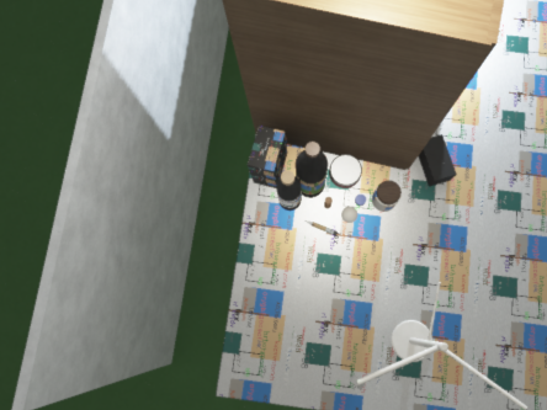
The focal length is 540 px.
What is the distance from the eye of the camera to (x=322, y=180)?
127.1cm

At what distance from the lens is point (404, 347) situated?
131.1 cm

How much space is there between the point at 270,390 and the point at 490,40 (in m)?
0.942

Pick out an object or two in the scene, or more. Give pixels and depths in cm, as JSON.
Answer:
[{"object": "bottle", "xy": [312, 170], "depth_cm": 120.5}, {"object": "box", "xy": [436, 161], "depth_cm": 135.2}, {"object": "can", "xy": [345, 171], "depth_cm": 138.9}]

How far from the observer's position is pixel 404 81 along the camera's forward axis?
941mm

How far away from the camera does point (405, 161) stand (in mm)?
1351

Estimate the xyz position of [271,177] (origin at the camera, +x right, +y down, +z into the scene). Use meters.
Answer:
(-0.004, -0.066, 1.323)

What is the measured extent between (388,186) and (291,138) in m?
0.279

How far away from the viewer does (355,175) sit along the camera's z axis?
138.6 centimetres

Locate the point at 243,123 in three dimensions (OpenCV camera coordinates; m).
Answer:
(-0.120, -0.327, 2.189)

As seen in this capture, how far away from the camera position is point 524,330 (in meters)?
1.316

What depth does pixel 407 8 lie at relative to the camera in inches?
30.90

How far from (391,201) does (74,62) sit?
1.587m

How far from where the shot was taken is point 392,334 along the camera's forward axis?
1323 mm
